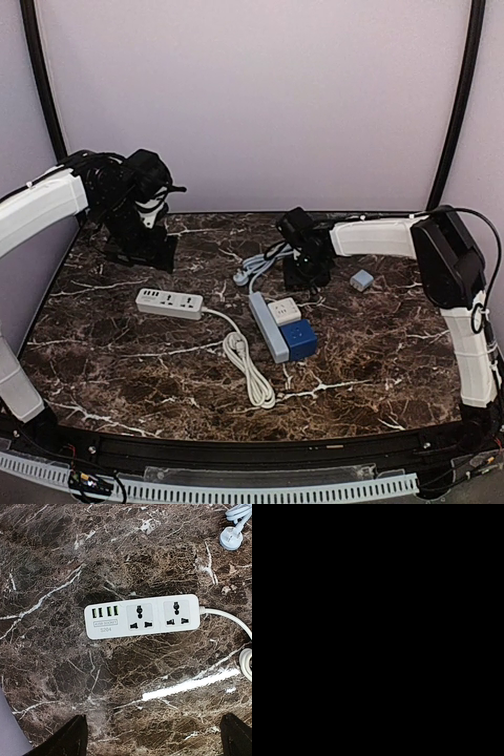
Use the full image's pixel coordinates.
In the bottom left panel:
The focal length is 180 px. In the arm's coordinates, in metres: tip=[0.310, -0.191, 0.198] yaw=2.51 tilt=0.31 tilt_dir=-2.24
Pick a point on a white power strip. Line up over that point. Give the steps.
White power strip: at (142, 615)
Where the gripper would land: (153, 653)
Error right in the picture ≈ -0.015 m
Error up in the picture ≈ 0.060 m
Picture right, in the arm's axes = (cos(yaw), sin(yaw)) = (cos(2.51), sin(2.51)) = (-0.807, 0.590)
Picture up, in the arm's axes = (-sin(yaw), cos(yaw)) = (-0.590, -0.807)
Move = error right × picture right + error up × picture up = -0.015 × (-0.807, 0.590) + 0.060 × (-0.590, -0.807) = (-0.023, -0.057) m
Target = tip + move = (0.310, -0.191) + (-0.023, -0.057) = (0.287, -0.248) m
Distance to move = √((-0.023)² + (-0.057)²) = 0.061 m
Lined up to begin with (within 0.02 m)? 0.061 ≥ 0.02, so no
